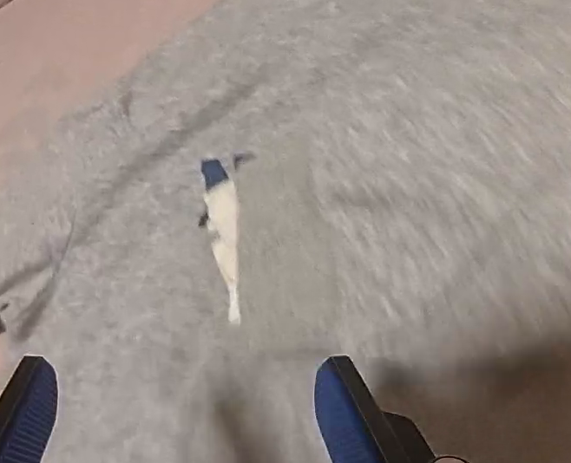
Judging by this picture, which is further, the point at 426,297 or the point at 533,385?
the point at 426,297

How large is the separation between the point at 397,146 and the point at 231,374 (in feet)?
0.332

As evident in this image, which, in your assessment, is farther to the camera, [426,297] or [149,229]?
[149,229]

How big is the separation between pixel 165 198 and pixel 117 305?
2.20 inches

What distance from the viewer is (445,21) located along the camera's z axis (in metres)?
0.211

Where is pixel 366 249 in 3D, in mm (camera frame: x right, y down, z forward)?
(28, 6, 180)

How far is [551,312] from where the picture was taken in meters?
0.139

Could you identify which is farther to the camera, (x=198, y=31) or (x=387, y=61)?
(x=198, y=31)

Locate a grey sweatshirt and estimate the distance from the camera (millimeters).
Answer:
(493, 155), 172 millimeters

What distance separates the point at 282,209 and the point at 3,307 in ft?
0.600

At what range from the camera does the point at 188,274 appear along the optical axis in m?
0.215

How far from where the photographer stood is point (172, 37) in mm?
314

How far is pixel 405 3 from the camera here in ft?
0.747

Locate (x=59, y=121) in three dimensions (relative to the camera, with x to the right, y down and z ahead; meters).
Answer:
(-0.153, -0.076, 0.337)

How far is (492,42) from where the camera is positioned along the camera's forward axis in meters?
0.194

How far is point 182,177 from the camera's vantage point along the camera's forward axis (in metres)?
0.248

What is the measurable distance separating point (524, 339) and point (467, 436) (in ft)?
0.103

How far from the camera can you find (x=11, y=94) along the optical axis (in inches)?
16.38
